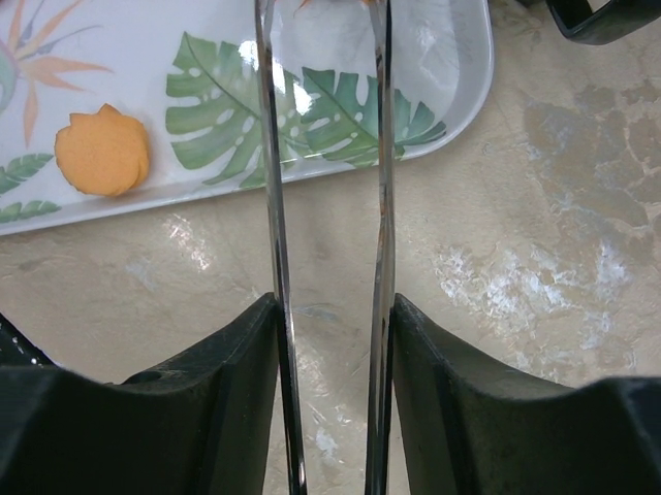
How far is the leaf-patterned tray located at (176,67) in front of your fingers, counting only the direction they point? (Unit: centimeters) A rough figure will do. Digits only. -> 11
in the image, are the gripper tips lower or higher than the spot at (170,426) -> higher
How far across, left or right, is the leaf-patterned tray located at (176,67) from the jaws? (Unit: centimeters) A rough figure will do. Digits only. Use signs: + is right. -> -8
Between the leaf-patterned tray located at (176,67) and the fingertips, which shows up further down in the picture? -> the fingertips
